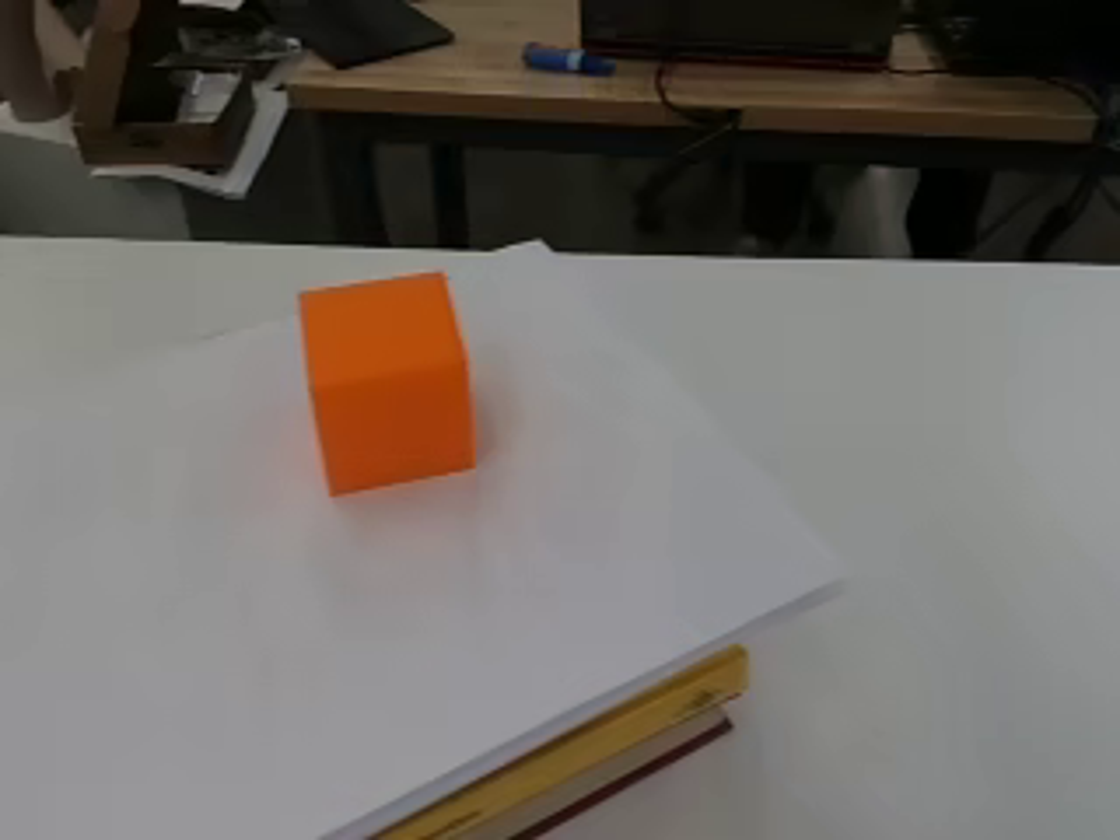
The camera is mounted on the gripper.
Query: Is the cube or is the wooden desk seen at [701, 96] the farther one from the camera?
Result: The wooden desk is further.
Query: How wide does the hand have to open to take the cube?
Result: roughly 5.0 centimetres
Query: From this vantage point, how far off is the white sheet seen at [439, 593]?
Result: I'd estimate 32.7 centimetres.
